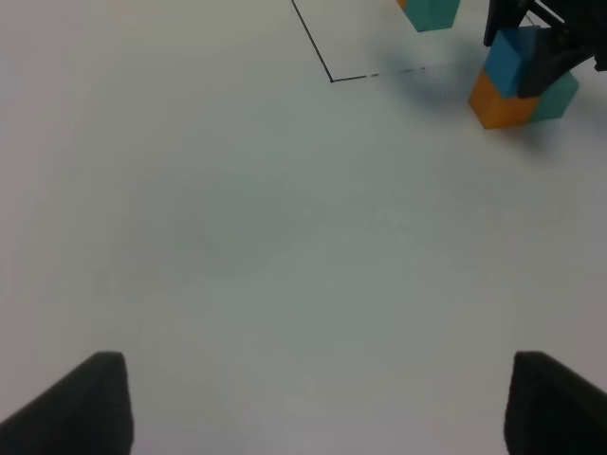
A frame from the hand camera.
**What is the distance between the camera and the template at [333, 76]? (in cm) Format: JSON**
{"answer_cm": 53.5}

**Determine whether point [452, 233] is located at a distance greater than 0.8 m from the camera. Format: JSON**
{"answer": false}

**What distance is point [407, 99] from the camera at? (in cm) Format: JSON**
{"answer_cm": 52.2}

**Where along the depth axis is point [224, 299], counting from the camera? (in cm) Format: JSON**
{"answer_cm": 36.9}

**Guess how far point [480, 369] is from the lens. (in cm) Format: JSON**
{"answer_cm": 11.1}

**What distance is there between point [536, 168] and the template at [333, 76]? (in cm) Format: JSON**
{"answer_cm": 19.7}

